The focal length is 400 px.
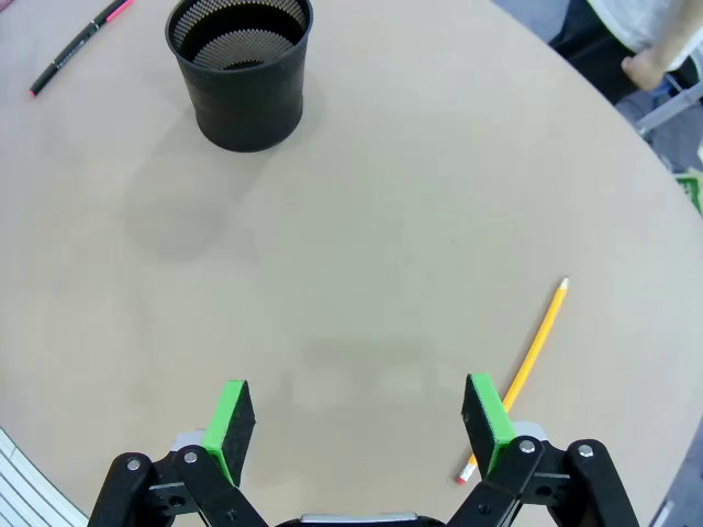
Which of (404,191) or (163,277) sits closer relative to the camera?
(163,277)

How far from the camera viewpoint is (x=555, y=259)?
29.9 cm

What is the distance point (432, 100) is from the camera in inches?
11.92

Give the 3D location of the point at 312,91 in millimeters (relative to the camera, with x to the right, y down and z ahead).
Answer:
(-31, -142, 288)

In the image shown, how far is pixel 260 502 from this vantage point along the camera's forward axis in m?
0.24

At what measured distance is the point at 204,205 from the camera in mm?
263

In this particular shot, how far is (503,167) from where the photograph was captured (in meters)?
0.30

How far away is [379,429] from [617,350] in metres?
0.23

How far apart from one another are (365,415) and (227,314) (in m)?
0.11

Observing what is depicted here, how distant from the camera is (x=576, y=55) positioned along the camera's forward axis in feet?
2.18

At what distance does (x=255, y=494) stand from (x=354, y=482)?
0.07m

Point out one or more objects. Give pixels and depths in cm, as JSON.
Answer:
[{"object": "yellow pencil", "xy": [533, 360], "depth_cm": 27.7}]

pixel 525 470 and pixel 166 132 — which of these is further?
pixel 166 132

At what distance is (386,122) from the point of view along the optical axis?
293 mm

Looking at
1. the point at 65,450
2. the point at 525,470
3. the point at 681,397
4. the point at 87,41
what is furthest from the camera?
the point at 681,397

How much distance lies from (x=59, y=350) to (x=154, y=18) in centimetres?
29.4

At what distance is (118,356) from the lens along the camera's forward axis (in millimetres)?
238

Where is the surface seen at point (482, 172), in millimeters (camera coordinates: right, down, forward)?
(104, -80, 299)
